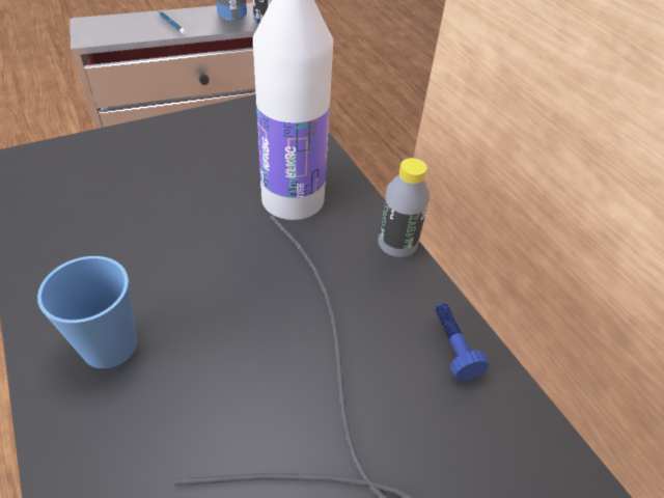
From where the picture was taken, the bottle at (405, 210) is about 25.0in away.
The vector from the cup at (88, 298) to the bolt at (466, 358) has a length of 15.7in.
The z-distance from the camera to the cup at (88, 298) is 22.2in.
